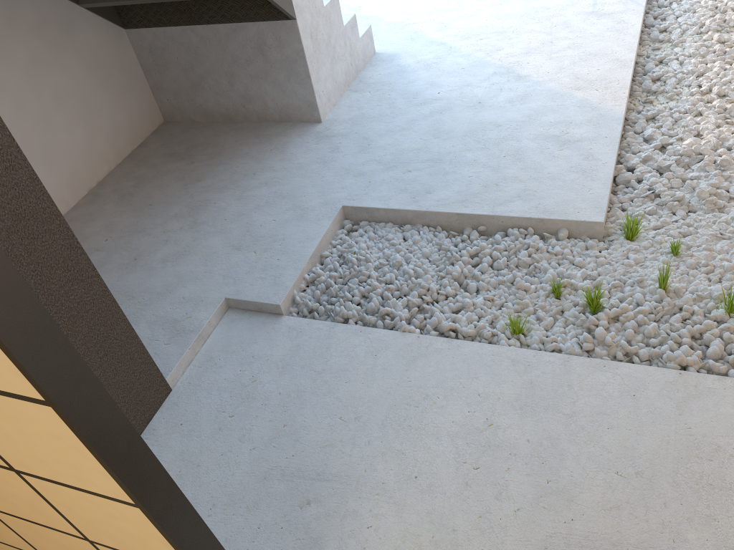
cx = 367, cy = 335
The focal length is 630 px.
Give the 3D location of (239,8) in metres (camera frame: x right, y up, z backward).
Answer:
(-0.67, 1.72, -3.35)

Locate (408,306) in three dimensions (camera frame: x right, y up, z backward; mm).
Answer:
(172, 117, -2642)

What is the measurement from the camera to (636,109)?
339 centimetres

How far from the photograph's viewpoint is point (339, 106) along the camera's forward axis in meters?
3.80

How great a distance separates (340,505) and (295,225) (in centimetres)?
149

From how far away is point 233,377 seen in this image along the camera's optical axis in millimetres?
2463

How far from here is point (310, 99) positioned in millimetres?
3609

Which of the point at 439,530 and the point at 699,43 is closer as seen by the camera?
the point at 439,530

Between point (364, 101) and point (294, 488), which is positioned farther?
point (364, 101)

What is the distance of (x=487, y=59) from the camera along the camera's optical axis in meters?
3.89

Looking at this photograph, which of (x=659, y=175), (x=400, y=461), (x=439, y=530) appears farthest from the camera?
(x=659, y=175)

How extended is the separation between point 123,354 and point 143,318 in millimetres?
548

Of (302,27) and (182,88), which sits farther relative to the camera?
(182,88)

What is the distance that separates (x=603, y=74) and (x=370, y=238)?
1.71m

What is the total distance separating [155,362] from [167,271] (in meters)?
0.58

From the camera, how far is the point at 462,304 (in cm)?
254

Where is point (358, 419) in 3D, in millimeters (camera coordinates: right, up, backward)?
(-29, -296, -2212)

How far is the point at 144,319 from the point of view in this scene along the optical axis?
8.93 ft

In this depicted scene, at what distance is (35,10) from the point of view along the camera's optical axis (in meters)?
3.17

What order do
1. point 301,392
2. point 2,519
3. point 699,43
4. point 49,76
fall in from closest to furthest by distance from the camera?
point 2,519 < point 301,392 < point 49,76 < point 699,43

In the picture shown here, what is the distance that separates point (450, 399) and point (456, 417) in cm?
8

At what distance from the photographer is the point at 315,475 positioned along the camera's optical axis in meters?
2.09

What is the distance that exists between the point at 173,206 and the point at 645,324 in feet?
7.77
